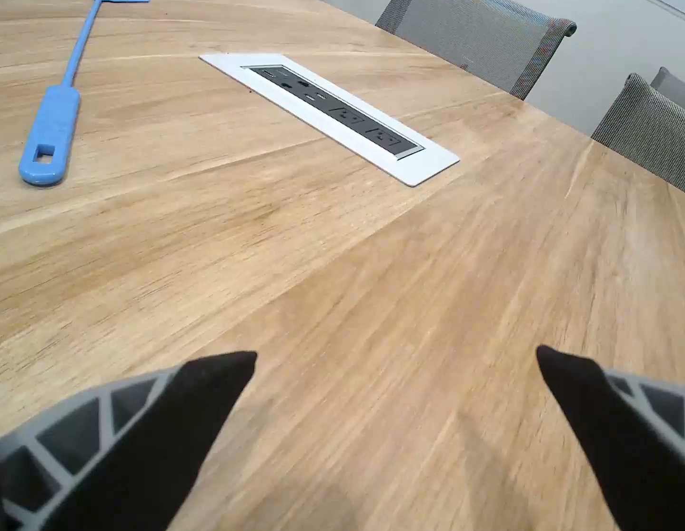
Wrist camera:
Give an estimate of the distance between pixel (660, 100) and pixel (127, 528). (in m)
About 0.99 metres.

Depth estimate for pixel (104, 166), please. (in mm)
About 253 millimetres.

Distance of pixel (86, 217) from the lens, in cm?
About 22 centimetres.

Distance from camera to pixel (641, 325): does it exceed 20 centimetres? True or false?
True.

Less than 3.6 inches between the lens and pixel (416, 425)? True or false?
False.

